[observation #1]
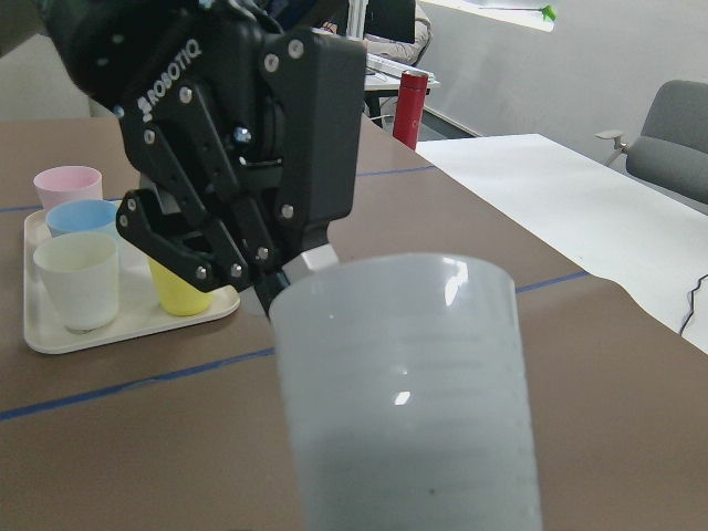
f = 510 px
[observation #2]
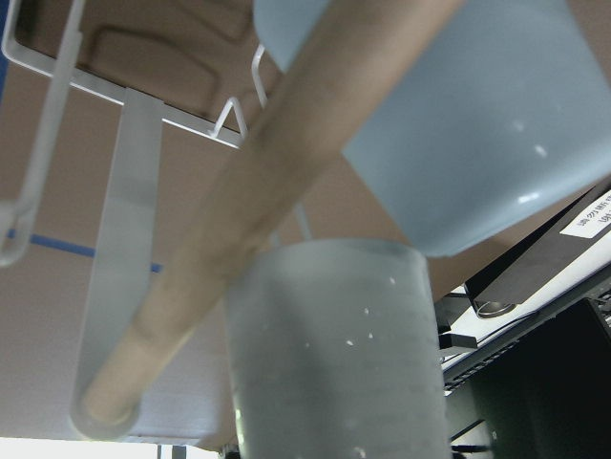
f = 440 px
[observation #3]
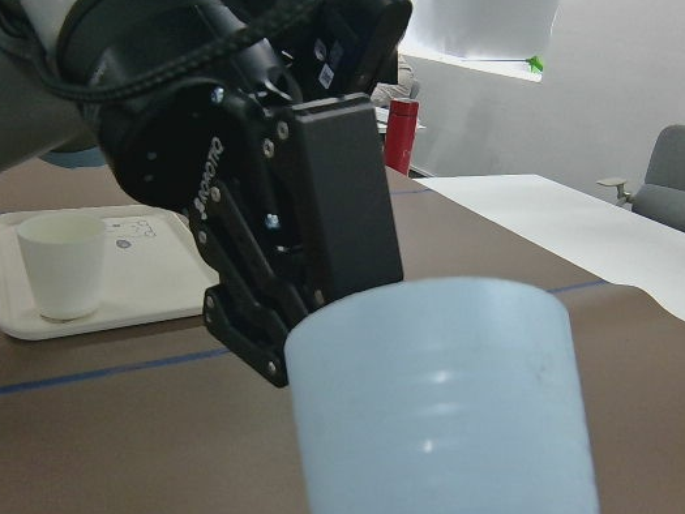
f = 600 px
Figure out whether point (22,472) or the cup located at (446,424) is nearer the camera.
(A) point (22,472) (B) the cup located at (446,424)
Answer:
(B)
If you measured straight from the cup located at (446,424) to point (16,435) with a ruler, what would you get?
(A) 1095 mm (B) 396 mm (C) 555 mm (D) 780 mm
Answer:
(B)
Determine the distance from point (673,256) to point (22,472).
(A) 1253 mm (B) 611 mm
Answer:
(A)
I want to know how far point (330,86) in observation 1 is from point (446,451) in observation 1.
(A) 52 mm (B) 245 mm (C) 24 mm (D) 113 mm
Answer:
(D)
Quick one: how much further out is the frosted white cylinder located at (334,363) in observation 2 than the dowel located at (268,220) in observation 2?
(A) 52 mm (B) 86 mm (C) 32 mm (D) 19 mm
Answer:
(C)
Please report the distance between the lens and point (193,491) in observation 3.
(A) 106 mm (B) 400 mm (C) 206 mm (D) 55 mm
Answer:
(B)
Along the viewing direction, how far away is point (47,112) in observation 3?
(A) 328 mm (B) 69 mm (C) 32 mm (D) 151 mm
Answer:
(A)
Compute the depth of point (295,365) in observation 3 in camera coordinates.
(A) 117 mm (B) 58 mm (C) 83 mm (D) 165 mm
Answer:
(D)
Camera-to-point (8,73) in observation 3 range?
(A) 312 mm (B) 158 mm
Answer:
(A)
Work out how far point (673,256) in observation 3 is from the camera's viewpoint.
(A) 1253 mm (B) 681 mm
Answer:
(A)
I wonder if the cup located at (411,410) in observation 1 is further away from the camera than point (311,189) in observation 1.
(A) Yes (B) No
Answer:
(B)
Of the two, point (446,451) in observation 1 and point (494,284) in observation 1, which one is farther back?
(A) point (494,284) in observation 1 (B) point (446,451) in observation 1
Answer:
(A)
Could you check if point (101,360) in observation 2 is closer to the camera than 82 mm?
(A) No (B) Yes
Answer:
(A)
